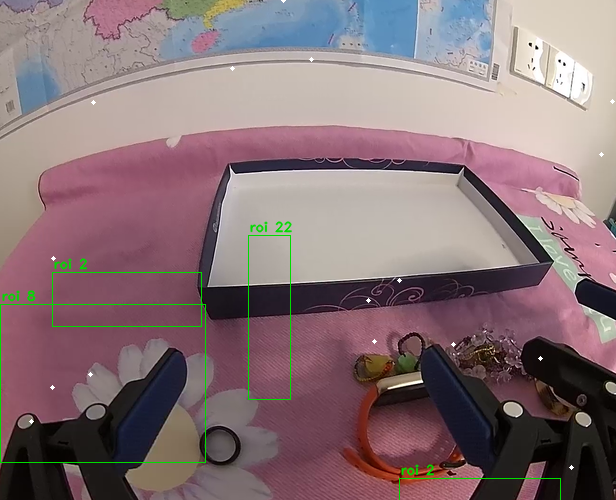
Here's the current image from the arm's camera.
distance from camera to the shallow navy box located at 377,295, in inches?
I'd say 7.5 inches.

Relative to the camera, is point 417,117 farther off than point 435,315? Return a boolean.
true

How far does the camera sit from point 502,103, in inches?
Around 14.2 inches.

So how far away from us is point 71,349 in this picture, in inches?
Approximately 6.1 inches.

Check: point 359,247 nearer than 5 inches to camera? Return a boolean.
false

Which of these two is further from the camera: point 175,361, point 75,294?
That would be point 75,294.

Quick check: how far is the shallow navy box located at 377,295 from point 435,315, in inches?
~2.0 inches

